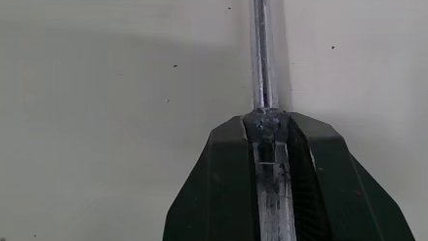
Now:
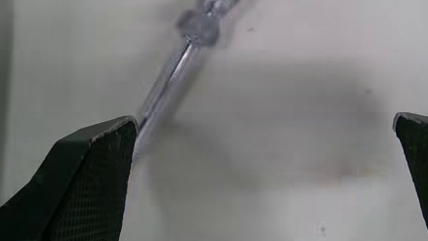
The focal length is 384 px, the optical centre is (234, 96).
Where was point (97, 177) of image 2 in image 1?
on the gripper
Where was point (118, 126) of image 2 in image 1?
on the gripper
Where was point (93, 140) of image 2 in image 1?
on the gripper
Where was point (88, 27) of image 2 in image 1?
out of view
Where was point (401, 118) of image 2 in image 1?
on the gripper
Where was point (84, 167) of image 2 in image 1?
on the gripper
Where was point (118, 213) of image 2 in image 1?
on the gripper
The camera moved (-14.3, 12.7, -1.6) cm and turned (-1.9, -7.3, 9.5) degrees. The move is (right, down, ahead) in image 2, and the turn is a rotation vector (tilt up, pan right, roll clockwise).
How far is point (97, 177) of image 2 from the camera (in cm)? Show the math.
Match in image 1: it moves with the camera, so can't triangulate
Estimated depth ~ 7.5 cm
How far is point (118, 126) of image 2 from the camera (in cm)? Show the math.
Match in image 1: it moves with the camera, so can't triangulate
Estimated depth ~ 9.0 cm
